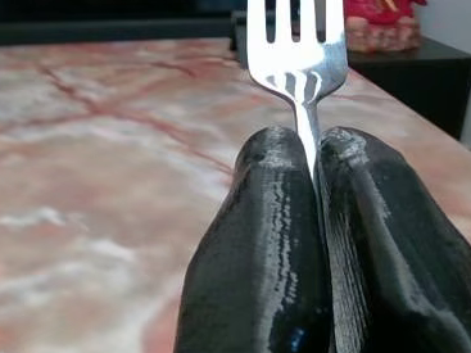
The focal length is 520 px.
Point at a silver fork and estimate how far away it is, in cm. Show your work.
Position in the image: (302, 69)
Endpoints: (246, 55), (344, 48)
Size in the image = sqrt((344 - 246)^2 + (55 - 48)^2) = 98 px
Actual size ≈ 2.4 cm
Depth = focal length * actual size / size in the image = 520 * 2.4 / 98 = 12.7 cm
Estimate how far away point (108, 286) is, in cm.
26.2
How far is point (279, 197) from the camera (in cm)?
7.3
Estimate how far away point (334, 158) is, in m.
0.09
